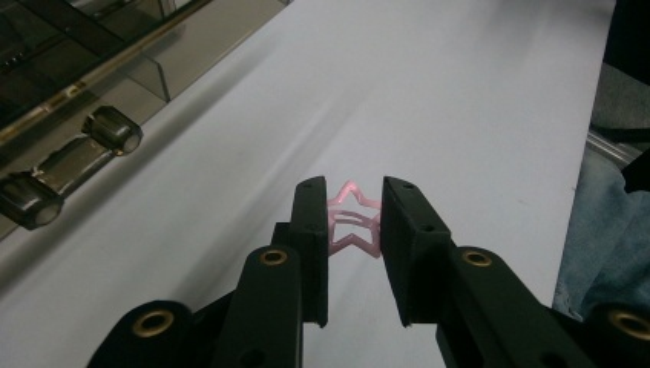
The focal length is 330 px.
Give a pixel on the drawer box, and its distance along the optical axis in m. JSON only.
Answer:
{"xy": [92, 69], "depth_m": 0.078}

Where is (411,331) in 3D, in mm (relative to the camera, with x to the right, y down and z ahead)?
(42, 72, 161)

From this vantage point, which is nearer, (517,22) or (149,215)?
(149,215)

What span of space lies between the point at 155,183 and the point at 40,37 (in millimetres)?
79

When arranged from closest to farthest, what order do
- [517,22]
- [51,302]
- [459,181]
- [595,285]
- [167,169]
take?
[51,302], [167,169], [459,181], [595,285], [517,22]

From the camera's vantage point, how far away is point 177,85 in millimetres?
111

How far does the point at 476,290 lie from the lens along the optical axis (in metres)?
0.06

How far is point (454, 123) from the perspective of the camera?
229mm

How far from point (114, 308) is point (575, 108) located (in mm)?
333

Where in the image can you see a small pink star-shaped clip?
(353, 223)

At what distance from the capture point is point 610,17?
1.120 ft

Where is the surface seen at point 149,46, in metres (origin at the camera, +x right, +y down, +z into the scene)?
(-0.047, -0.037, 0.089)

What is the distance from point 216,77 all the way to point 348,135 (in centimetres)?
9.0

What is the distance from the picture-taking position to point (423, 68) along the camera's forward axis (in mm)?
249

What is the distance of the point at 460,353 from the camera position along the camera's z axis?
0.210 ft

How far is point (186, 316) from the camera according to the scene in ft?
0.19

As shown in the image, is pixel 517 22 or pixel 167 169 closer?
pixel 167 169

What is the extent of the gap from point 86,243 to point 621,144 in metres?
1.65

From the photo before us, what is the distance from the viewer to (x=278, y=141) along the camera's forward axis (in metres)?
0.20
